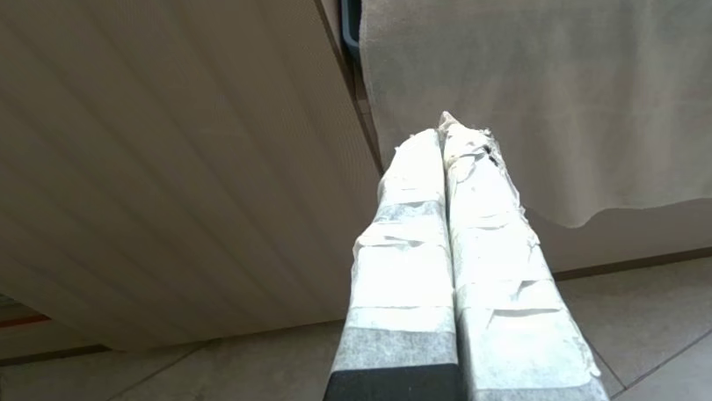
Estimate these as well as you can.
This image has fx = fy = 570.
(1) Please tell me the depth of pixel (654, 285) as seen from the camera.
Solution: 67.9 centimeters.
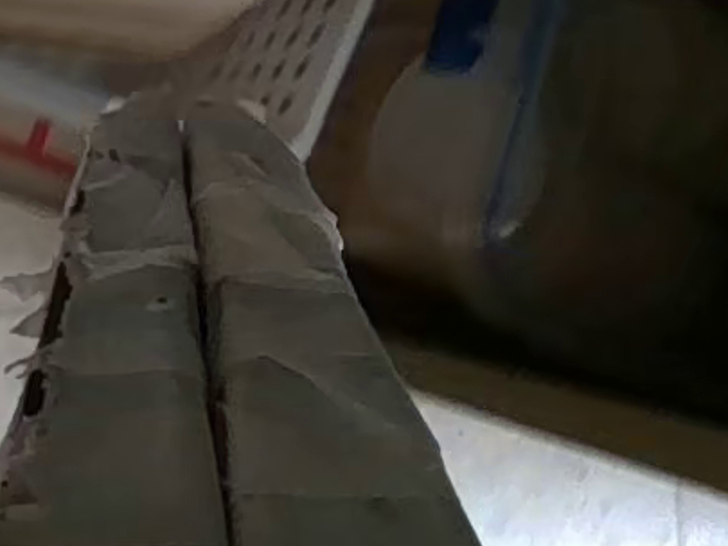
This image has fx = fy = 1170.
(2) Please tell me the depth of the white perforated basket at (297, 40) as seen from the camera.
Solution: 50.6 centimeters.
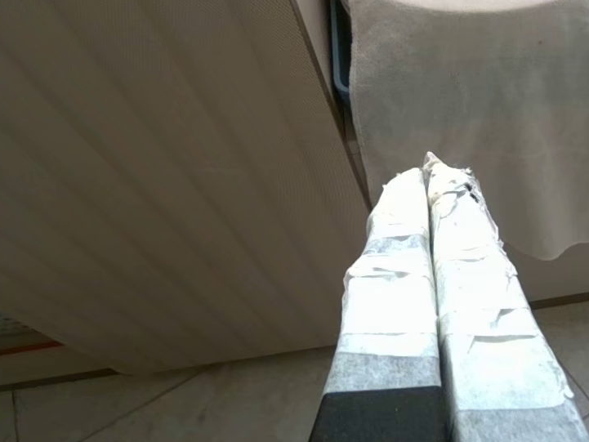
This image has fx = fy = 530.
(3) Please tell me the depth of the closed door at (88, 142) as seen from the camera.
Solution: 38.9 centimeters.
